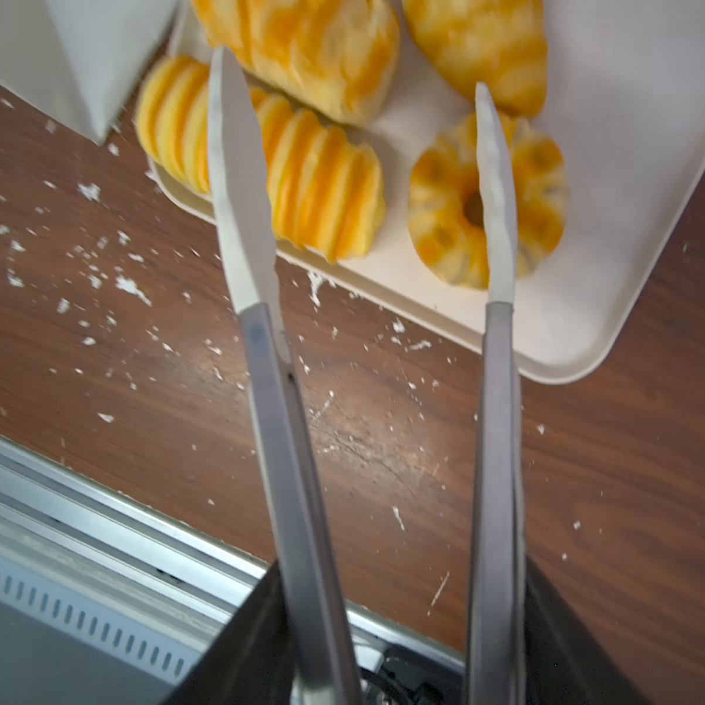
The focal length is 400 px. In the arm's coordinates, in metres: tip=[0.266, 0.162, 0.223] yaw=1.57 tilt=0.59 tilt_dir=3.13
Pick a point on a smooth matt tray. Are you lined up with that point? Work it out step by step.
Smooth matt tray: at (660, 151)
Going straight down, the gripper lands at: (388, 465)
Error right in the image: about 0.172 m
Error up in the image: about 0.191 m
Image right, in the arm's axes = (cos(yaw), sin(yaw)) = (cos(1.57), sin(1.57)) = (0.001, 1.000)
Image up, in the arm's axes = (-sin(yaw), cos(yaw)) = (-1.000, 0.001)
Move = error right * image right + error up * image up = 0.172 * (0.001, 1.000) + 0.191 * (-1.000, 0.001) = (-0.191, 0.172) m
Goal = tip + move = (0.266, 0.162) + (-0.191, 0.172) = (0.075, 0.334) m
Distance to move = sqrt((-0.191)^2 + 0.172^2) = 0.257 m
Lined up (within 0.02 m)? 0.257 >= 0.02, so no
